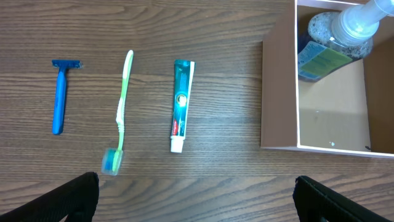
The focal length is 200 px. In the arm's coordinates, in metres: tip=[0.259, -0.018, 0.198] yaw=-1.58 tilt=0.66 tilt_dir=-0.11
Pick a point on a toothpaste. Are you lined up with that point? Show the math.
Toothpaste: at (182, 105)
Spot straight below the gripper: (185, 162)
Error right in the picture ~ -0.007 m
Error up in the picture ~ 0.082 m
Picture right, in the arm's axes = (cos(yaw), sin(yaw)) = (cos(-1.58), sin(-1.58)) = (-0.009, -1.000)
Picture up, in the arm's axes = (-sin(yaw), cos(yaw)) = (1.000, -0.009)
Move = error right * picture right + error up * picture up = -0.007 * (-0.009, -1.000) + 0.082 * (1.000, -0.009) = (0.082, 0.006) m
New position = tip + move = (0.259, -0.018) + (0.082, 0.006) = (0.341, -0.012) m
Distance to move = sqrt(0.082**2 + 0.006**2) = 0.082 m
Lined up (within 0.02 m)? 0.082 >= 0.02, so no
